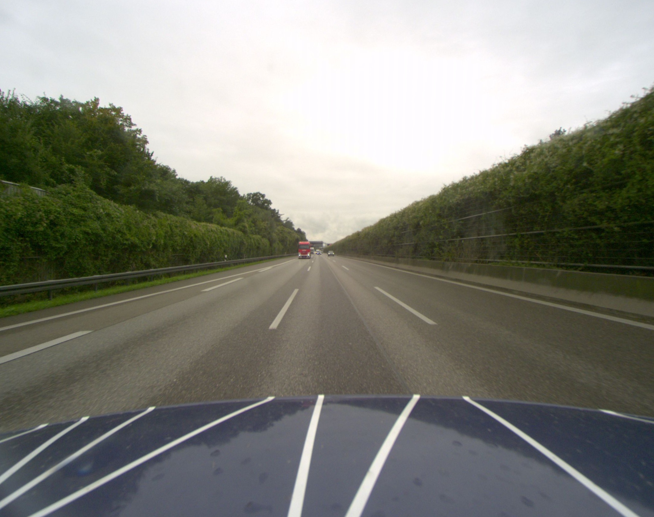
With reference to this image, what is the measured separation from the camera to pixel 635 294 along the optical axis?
5.90 meters

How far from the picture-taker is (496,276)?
34.5ft

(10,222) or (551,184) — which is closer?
(551,184)

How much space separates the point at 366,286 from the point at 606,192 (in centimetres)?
825

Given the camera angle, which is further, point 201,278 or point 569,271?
point 201,278

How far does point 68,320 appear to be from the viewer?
7646mm

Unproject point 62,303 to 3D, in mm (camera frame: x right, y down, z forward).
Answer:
(-9702, 1656, 10162)

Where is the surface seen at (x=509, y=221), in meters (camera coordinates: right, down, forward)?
(6.81, -1.40, 10.68)

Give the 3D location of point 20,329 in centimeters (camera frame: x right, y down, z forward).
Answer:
(-754, 173, 682)

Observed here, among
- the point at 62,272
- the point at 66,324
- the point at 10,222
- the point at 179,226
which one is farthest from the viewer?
the point at 179,226

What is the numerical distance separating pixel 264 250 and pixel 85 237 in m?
42.4

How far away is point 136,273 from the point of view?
16.3 m

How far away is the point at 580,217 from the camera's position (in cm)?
732

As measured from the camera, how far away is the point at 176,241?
65.9 ft

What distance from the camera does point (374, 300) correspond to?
9404 mm

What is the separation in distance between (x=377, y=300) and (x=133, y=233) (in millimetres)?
13954

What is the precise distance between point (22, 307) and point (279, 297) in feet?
30.2

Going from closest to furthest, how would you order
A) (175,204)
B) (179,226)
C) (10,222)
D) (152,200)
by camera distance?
1. (10,222)
2. (152,200)
3. (179,226)
4. (175,204)

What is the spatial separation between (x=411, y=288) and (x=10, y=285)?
14.6 m

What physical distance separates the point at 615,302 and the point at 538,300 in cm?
193

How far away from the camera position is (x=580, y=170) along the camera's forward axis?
7416 mm

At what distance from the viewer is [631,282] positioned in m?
6.45
